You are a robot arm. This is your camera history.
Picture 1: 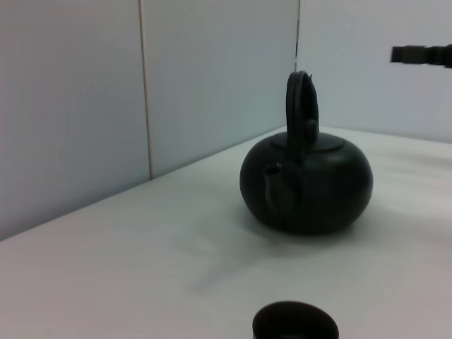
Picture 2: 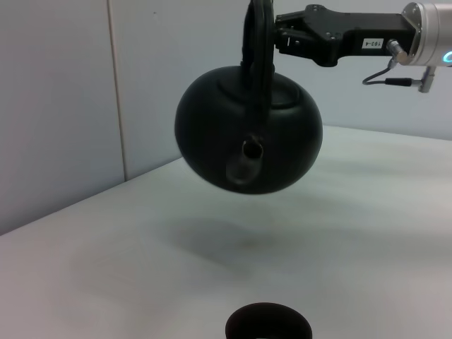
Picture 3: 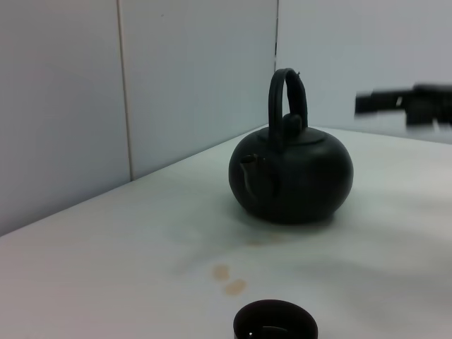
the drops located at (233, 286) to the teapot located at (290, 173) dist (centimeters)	12
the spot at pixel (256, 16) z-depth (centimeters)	76
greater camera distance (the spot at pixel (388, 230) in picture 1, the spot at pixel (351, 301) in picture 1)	spot at pixel (388, 230) in picture 1
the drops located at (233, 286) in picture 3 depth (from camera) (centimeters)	35
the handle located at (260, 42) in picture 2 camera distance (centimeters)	29
